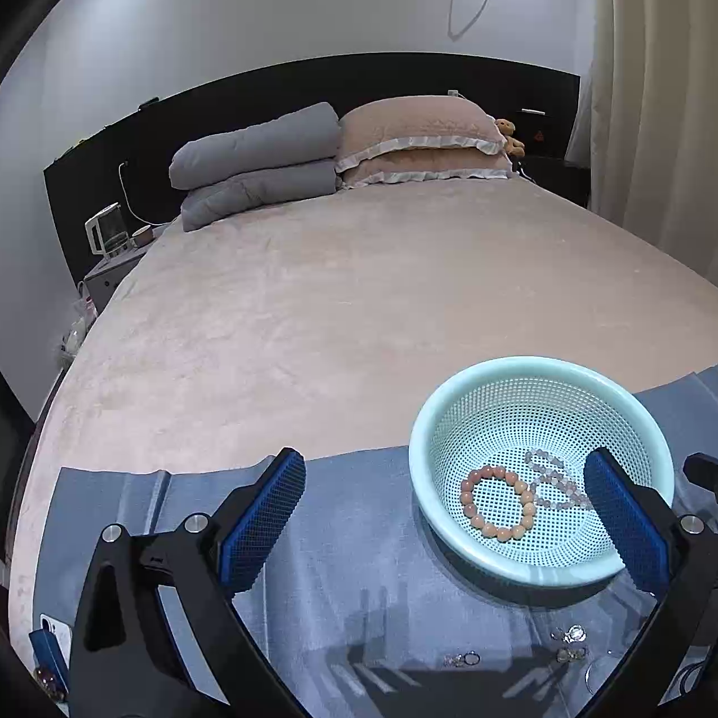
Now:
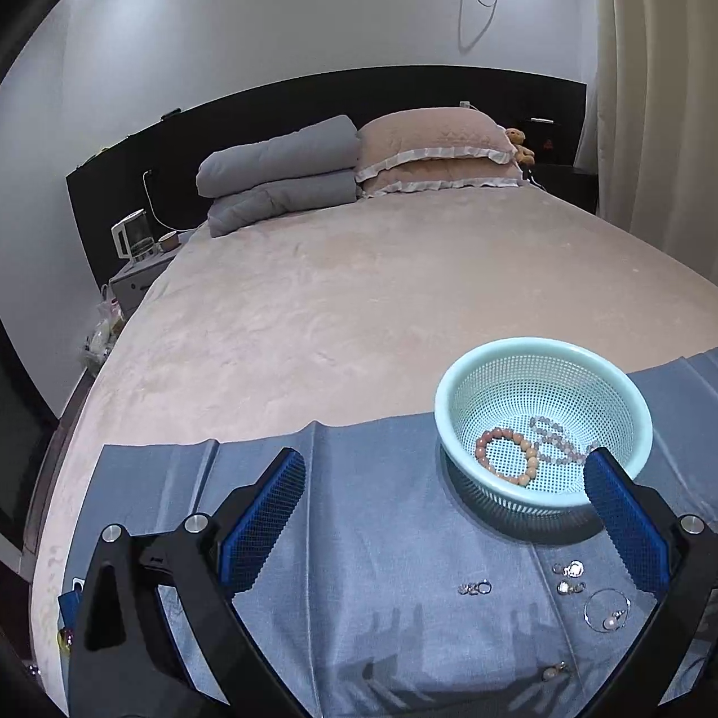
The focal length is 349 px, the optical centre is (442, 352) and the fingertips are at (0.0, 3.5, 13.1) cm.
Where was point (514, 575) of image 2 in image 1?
[506, 642]
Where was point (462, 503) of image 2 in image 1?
[444, 560]
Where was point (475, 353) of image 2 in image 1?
[461, 378]
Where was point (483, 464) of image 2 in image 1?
[469, 513]
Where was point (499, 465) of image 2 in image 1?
[489, 513]
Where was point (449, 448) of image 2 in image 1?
[427, 508]
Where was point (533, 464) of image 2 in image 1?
[529, 511]
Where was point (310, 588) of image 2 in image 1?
[270, 651]
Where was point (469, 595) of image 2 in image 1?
[454, 667]
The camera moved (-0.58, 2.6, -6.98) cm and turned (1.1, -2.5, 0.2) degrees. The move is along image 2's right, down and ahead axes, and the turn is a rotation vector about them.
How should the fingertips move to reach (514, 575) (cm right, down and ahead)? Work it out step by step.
Same point in image 1: (506, 642)
Lens distortion: too large to triangulate
Depth by eye ≈ 24.8 cm
Right of the camera ≈ 6.1 cm
Down from the camera ≈ 19.0 cm
Offset = (right, down, depth) - fingertips = (6.1, 19.0, 24.8) - (0.0, 3.5, 13.1) = (6.1, 15.5, 11.7) cm
Would the fingertips close on that exact spot? no
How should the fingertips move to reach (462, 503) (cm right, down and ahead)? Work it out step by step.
Same point in image 1: (444, 560)
Lens distortion: too large to triangulate
Depth by eye ≈ 30.4 cm
Right of the camera ≈ 1.9 cm
Down from the camera ≈ 14.1 cm
Offset = (right, down, depth) - fingertips = (1.9, 14.1, 30.4) - (0.0, 3.5, 13.1) = (1.9, 10.6, 17.3) cm
Would the fingertips close on that exact spot? no
